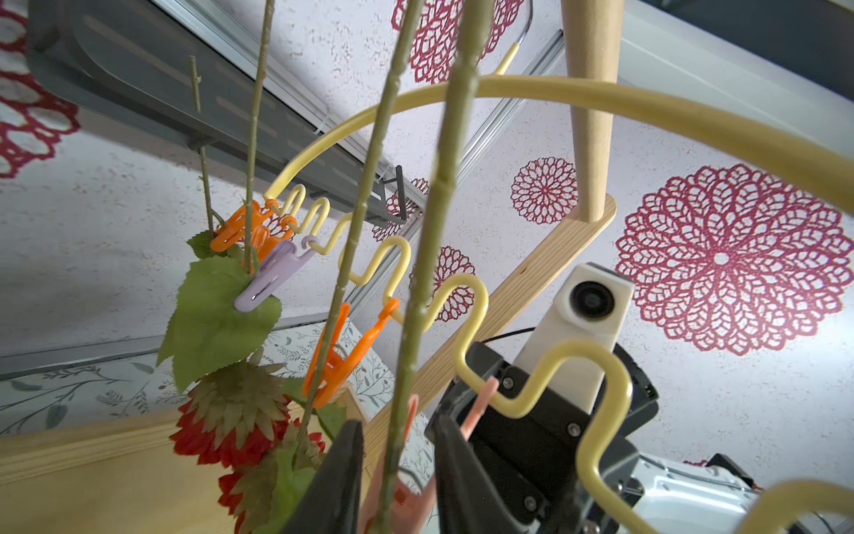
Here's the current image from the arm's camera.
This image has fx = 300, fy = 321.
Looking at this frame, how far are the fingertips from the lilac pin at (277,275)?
approx. 15.4cm
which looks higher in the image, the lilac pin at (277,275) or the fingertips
the lilac pin at (277,275)
